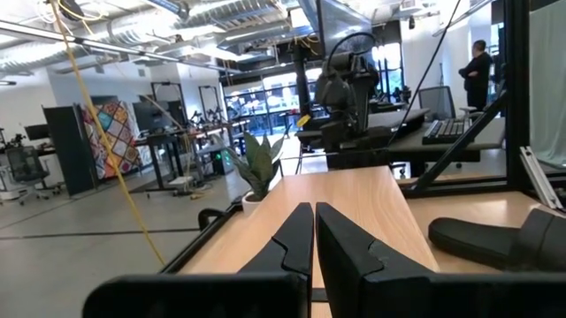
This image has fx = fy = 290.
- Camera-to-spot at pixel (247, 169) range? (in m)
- 0.65 meters
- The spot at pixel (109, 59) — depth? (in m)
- 5.00 meters
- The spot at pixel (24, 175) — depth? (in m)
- 4.86 meters
